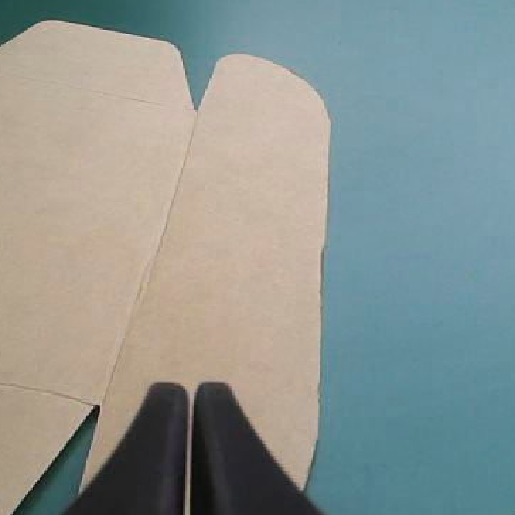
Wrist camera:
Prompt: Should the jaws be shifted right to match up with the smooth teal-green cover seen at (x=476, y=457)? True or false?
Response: True

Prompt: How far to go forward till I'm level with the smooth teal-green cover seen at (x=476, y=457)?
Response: 15.1 centimeters

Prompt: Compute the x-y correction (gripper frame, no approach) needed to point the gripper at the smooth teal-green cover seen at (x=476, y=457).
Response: 12.6 centimeters right, 12.0 centimeters down

